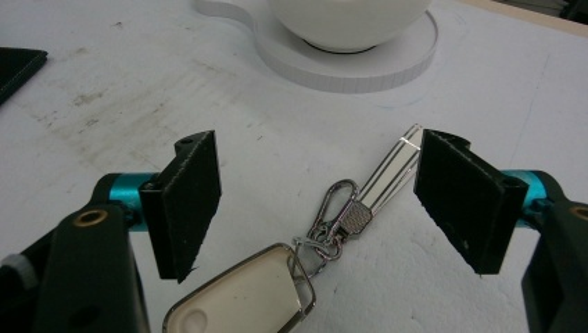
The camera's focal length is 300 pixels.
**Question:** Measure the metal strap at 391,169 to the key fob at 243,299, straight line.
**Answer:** It's about 10.5 centimeters.

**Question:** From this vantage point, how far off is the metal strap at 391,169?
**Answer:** It's about 17.2 centimeters away.

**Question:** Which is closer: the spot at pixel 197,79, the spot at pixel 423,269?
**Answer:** I'd say the spot at pixel 423,269.

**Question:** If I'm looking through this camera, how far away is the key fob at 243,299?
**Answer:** Depth: 14.1 centimeters.

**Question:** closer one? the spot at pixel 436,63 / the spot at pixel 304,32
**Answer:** The spot at pixel 304,32 is in front.

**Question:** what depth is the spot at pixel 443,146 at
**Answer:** It's 9.5 centimeters away.

